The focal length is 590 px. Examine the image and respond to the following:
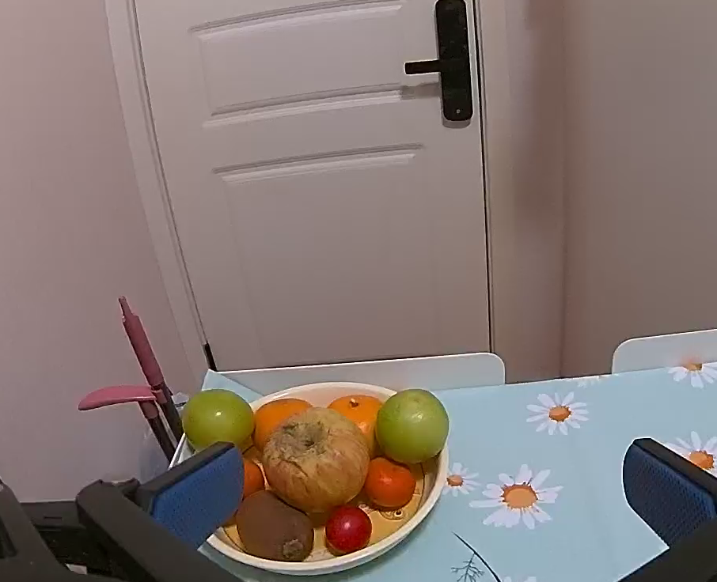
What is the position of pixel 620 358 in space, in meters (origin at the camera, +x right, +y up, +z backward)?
(0.242, -0.062, -0.509)

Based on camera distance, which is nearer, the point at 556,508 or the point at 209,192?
the point at 556,508

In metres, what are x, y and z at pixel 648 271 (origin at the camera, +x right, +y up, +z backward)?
(0.448, 0.033, -0.843)

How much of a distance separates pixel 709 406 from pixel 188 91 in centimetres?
122.0

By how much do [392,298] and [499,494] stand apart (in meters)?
1.069

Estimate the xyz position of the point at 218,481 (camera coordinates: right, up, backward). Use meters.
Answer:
(-0.034, -0.045, -0.133)

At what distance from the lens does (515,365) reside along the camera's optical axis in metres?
1.552

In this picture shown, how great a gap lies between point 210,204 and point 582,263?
0.877m

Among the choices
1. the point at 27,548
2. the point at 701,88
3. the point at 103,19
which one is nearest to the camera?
the point at 27,548

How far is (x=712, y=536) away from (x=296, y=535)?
0.331 m

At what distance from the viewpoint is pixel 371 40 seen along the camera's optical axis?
120.0 cm

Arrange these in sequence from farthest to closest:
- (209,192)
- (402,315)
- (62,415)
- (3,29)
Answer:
(402,315), (209,192), (62,415), (3,29)

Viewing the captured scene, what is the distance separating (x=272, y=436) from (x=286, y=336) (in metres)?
1.164

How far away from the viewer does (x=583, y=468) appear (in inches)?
16.62

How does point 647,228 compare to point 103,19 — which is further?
point 103,19

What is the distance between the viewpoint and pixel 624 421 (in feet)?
1.503

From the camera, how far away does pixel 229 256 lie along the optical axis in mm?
1450

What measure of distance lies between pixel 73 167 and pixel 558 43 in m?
1.046

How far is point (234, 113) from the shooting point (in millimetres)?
1294

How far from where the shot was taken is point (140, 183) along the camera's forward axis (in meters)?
1.362

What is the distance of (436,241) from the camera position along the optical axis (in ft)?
4.583

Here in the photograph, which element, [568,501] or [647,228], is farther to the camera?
[647,228]

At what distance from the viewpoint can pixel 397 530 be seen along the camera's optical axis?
1.166 feet
